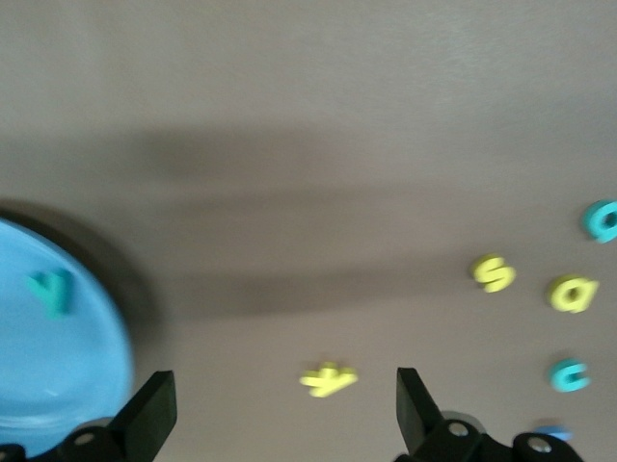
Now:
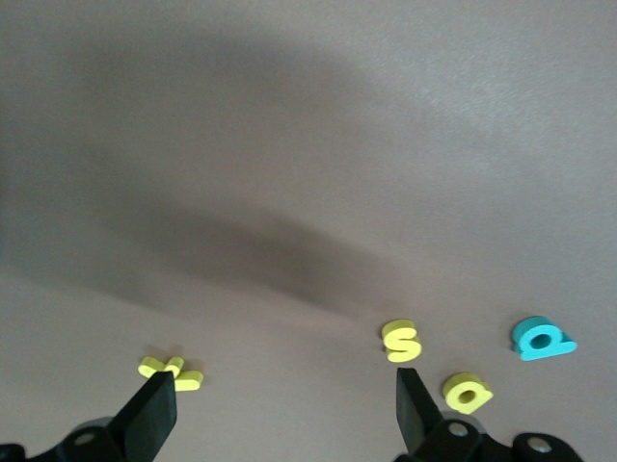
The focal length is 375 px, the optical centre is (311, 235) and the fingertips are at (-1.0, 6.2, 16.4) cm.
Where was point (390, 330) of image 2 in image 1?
[475, 267]
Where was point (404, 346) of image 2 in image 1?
[496, 274]
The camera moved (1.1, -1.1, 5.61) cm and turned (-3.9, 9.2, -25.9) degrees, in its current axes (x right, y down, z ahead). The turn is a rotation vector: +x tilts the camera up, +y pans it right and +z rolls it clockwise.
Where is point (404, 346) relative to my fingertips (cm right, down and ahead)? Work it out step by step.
Same point in image 1: (496, 274)
Lens distortion: small
Corrected for the turn = (496, 274) rotated by (3.9, -9.2, 25.9) degrees = (399, 306)
Parallax in y = 306 - 346 = -40 px
Pixels from centre = 306 - 235 = 71 px
Depth = (focal length * move down - pixels from centre * move ahead) / parallax = (375 * (-1.1) - 71 * 5.61) / (-40) = (-412.5 - 398.31) / (-40) = -810.81 / (-40) = 20.3 cm
Right of the camera = (x - centre x) * depth / focal length = (404 - 311) * 20.3 / 375 = 5.0 cm
Down from the camera = (y - centre y) * depth / focal length = (346 - 235) * 20.3 / 375 = 6.0 cm
From the fingertips = (right, down, depth) - fingertips = (5.0, 6.0, 20.3) - (-1.0, 6.2, 16.4) = (6.0, -0.2, 3.9) cm
Between the fingers? no
